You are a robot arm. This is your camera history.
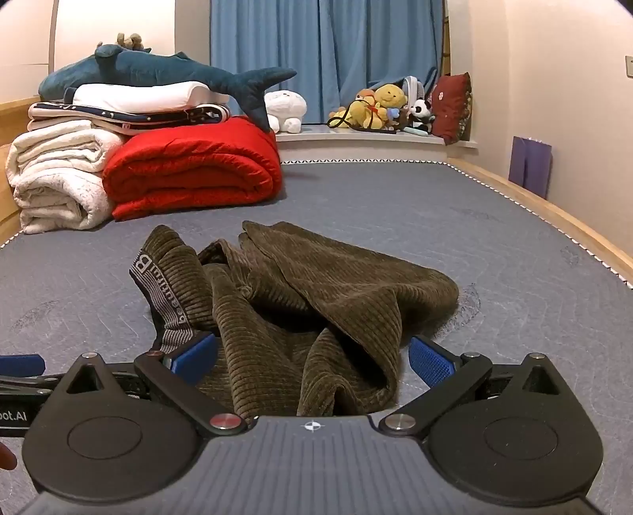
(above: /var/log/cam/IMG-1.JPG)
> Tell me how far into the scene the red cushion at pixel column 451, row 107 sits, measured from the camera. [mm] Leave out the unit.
1216
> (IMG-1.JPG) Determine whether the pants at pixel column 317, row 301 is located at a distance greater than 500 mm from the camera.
No.
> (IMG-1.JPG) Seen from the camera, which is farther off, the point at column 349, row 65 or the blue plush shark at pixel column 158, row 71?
point at column 349, row 65
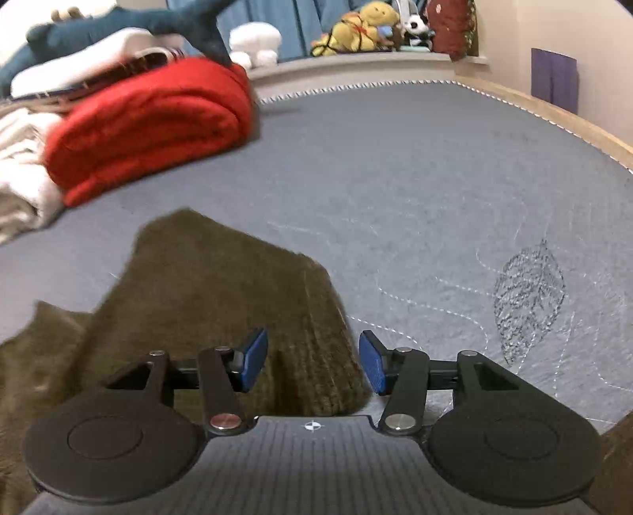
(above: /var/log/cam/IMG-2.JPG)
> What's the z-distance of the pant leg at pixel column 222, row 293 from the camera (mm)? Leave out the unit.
211
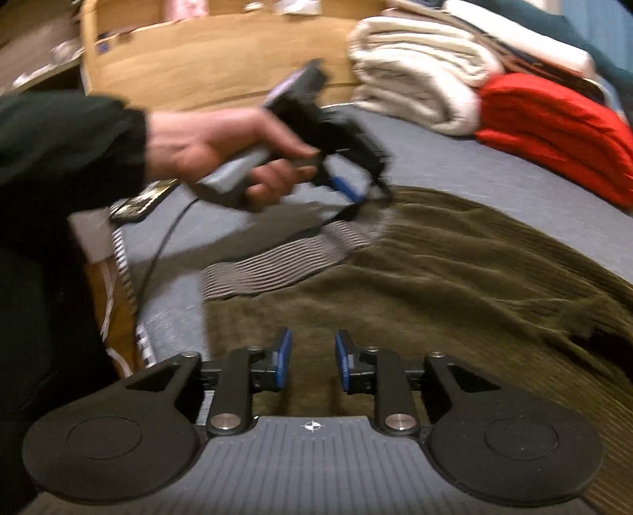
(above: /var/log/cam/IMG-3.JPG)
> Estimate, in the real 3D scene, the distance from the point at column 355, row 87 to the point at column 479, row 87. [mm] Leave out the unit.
545
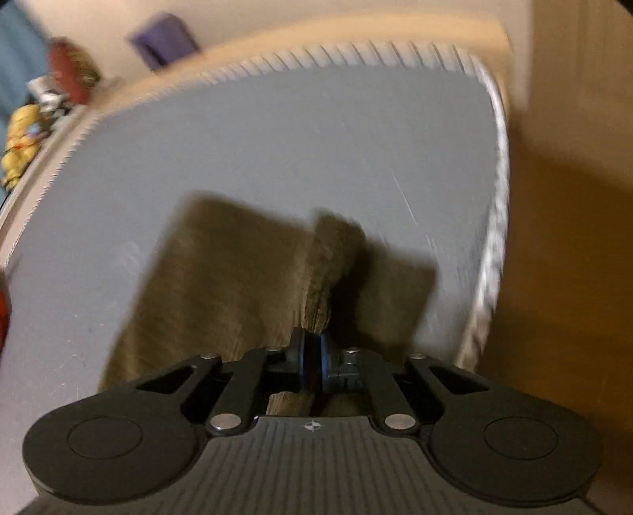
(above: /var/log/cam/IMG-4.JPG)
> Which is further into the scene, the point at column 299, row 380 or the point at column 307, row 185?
point at column 307, row 185
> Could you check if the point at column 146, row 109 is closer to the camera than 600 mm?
No.
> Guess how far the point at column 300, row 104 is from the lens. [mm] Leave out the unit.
387
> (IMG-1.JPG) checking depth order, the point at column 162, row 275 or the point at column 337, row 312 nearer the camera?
point at column 337, row 312
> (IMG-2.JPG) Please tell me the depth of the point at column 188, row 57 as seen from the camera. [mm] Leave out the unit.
608
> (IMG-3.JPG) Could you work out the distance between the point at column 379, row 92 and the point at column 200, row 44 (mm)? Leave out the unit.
660
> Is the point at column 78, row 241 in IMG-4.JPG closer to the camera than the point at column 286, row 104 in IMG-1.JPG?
Yes.
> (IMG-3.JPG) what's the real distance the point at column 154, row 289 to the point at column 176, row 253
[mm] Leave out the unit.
70
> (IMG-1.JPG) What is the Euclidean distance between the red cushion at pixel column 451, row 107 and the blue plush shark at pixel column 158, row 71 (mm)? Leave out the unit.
1329
